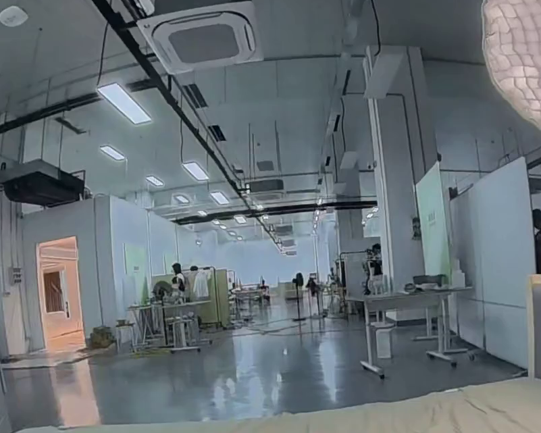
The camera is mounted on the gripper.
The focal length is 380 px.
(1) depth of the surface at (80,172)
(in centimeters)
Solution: 749.2
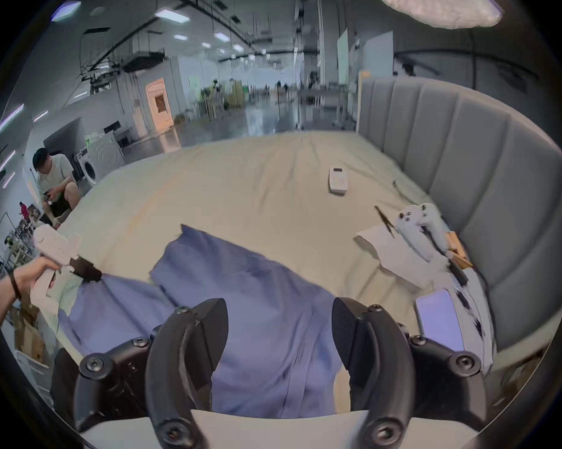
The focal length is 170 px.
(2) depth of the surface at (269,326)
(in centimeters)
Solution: 20.1
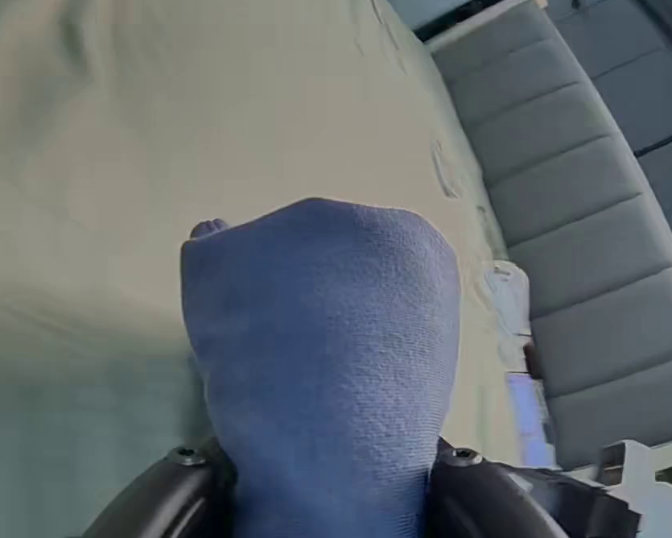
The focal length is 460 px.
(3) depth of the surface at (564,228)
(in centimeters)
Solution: 88.5
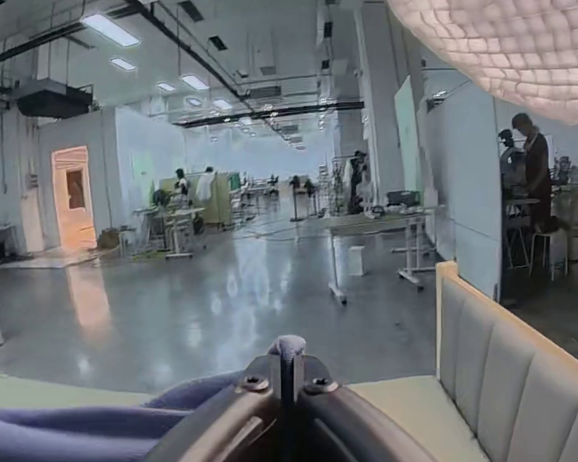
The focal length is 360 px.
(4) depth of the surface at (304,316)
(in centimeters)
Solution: 298.5
